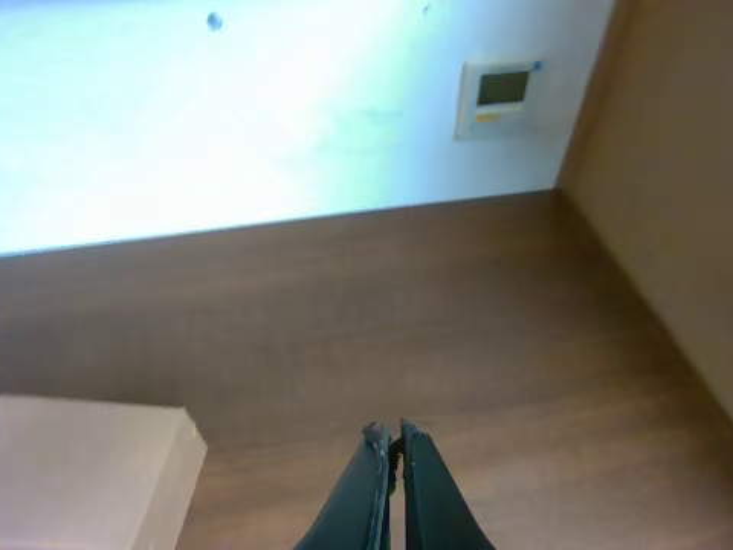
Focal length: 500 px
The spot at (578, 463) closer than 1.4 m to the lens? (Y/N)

Y

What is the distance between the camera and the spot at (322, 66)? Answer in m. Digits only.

0.704

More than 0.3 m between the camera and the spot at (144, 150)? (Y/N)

Y

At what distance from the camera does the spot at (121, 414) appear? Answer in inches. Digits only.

20.4

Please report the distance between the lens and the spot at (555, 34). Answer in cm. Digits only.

72.1

